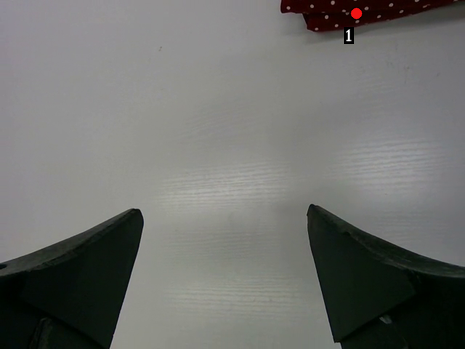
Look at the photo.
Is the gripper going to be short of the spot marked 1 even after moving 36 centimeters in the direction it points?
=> No
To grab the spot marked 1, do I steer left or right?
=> right
